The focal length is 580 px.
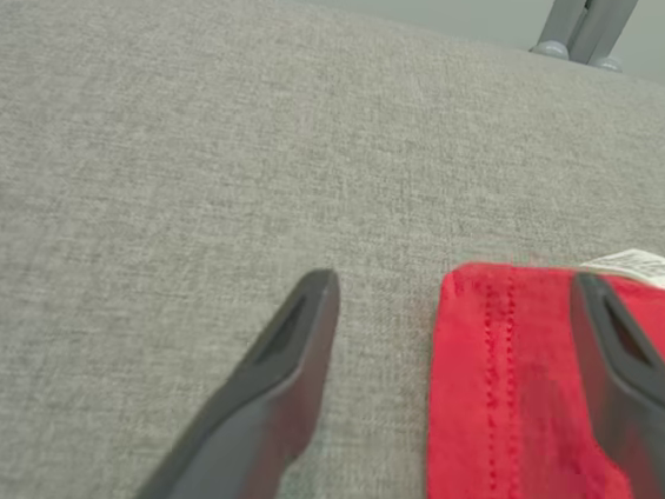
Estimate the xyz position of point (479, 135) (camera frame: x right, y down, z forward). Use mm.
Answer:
(51, -40, 192)

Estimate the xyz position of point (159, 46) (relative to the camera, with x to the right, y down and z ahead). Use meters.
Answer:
(-0.056, -0.068, 0.202)

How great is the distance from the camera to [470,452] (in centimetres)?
11.3

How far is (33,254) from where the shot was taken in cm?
13.9

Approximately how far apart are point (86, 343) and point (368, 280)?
0.06 metres

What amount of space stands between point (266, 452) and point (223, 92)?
0.453 feet

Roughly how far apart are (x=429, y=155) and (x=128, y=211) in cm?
8.8

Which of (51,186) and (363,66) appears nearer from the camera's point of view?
(51,186)

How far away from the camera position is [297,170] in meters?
0.17

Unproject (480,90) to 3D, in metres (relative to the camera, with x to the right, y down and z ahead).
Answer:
(0.057, -0.062, 0.214)

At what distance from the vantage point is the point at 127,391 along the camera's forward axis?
0.12 metres

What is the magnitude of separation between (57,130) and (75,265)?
0.161ft

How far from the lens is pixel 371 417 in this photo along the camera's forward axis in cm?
12.0

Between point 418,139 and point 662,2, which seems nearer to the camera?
point 418,139

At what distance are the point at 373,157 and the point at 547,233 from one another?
58 millimetres

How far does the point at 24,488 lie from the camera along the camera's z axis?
4.21 inches

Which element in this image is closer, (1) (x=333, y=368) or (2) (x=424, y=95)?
(1) (x=333, y=368)

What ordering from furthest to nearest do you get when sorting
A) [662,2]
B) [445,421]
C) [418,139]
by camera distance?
[662,2], [418,139], [445,421]

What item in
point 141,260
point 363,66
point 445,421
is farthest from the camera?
point 363,66

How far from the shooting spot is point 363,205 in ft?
0.53

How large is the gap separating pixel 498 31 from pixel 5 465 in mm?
536

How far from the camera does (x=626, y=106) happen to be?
22.3cm

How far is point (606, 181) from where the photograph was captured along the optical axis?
0.18 meters
